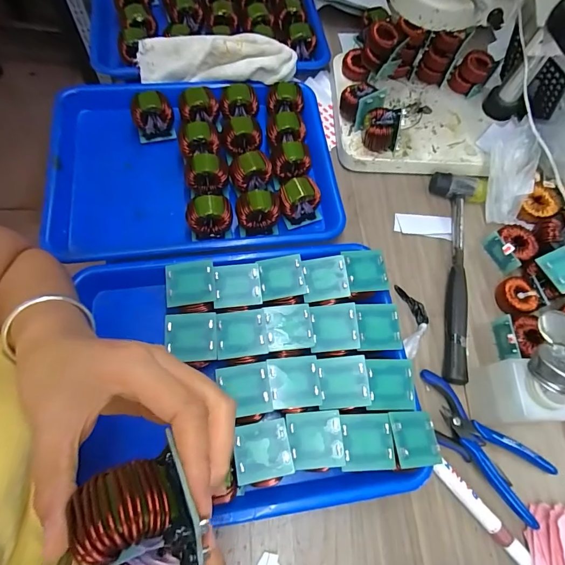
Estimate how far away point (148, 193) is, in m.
0.423
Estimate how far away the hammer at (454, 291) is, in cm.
44.1
